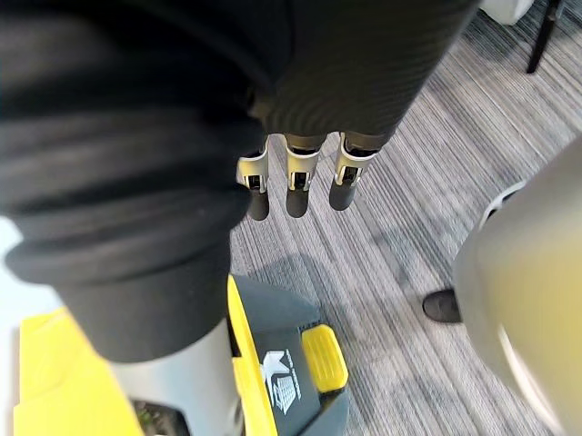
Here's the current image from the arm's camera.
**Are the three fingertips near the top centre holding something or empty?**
Empty

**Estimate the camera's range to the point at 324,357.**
Close to 54.7 centimetres.

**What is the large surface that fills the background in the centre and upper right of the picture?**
It is a grey streaked floor.

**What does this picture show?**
It shows a robot hand with dark-tipped fingers above a grey streaked floor, with a yellow and dark grey object at the lower left and a blurry beige shape at the right.

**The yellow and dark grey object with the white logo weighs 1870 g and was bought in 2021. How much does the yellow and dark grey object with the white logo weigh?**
1870 g

